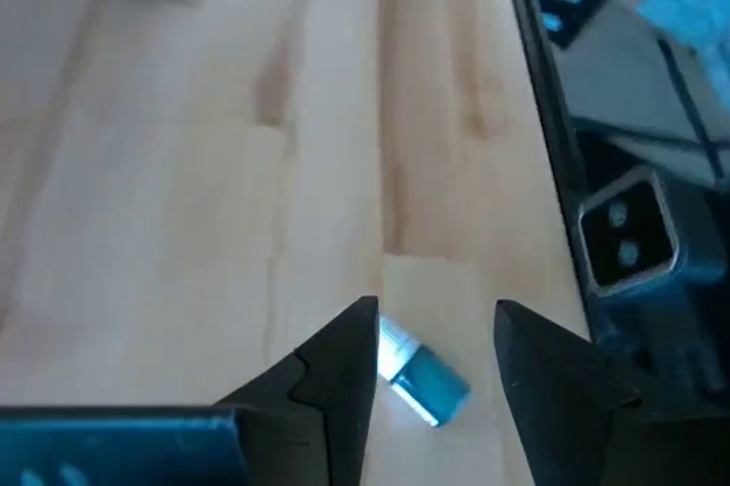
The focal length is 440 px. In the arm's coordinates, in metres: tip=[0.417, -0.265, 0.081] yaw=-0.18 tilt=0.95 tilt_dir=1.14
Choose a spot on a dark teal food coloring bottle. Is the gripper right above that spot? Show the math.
Dark teal food coloring bottle: at (424, 381)
Spot straight below the gripper: (388, 372)
Offset right in the image ≈ 0.012 m
Offset up in the image ≈ -0.002 m
Image right, in the arm's axes = (cos(yaw), sin(yaw)) = (cos(-0.18), sin(-0.18)) = (0.984, -0.179)
Image up, in the arm's axes = (-sin(yaw), cos(yaw)) = (0.179, 0.984)
Move = offset right × image right + offset up × image up = 0.012 × (0.984, -0.179) + (-0.002) × (0.179, 0.984) = (0.011, -0.004) m
New position = tip + move = (0.417, -0.265) + (0.011, -0.004) = (0.428, -0.269) m
Length of the move = √(0.011² + (-0.004)²) = 0.012 m
Lined up (within 0.02 m)? 0.012 < 0.02, so yes
